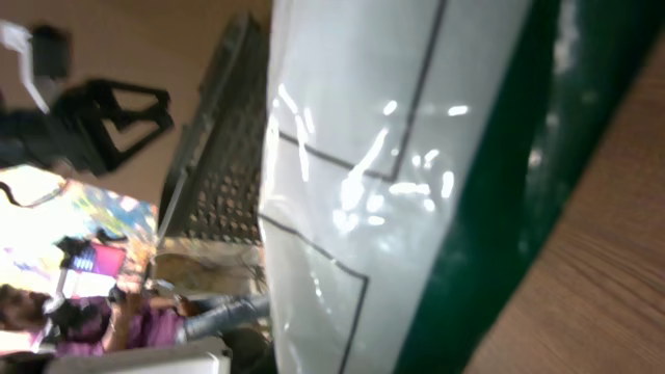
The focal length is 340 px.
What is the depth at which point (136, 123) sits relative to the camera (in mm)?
360

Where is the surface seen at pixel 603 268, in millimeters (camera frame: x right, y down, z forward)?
(234, 71, 285)

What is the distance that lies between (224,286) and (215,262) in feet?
0.663

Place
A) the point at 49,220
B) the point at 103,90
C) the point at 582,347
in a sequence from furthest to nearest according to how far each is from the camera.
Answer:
the point at 49,220, the point at 103,90, the point at 582,347

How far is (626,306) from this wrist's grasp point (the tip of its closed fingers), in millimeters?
298

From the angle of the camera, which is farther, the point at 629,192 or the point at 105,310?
the point at 105,310

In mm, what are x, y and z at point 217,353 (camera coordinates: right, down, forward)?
(-149, 224, 448)

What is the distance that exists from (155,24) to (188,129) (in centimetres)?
26.2

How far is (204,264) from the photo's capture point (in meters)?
2.275

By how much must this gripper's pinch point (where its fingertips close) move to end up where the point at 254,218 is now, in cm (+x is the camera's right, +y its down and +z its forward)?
(-14.3, 2.8, 54.6)

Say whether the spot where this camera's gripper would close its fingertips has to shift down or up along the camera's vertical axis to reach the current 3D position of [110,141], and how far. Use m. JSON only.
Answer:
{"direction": "up", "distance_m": 0.078}

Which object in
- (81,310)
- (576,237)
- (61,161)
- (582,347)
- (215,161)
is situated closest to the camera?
(582,347)

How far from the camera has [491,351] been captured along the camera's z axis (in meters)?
0.339

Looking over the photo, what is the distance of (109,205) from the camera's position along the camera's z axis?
2.077 metres

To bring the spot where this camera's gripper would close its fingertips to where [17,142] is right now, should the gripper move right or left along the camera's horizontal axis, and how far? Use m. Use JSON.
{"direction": "left", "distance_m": 0.301}

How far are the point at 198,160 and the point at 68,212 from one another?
2.018 metres

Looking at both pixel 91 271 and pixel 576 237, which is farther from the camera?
pixel 91 271

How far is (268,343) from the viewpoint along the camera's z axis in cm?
48.7

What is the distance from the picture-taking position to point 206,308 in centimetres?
184.7

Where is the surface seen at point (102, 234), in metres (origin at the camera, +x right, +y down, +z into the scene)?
(-1.435, 0.306, 2.112)

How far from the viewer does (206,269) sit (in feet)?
7.396

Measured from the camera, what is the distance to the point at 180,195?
535mm

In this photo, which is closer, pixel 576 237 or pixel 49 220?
pixel 576 237

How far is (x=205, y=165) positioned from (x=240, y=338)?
0.266m

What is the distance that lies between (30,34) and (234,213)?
37.8 centimetres

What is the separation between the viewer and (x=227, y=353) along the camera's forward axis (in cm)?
45.5

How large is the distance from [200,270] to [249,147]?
1911 mm
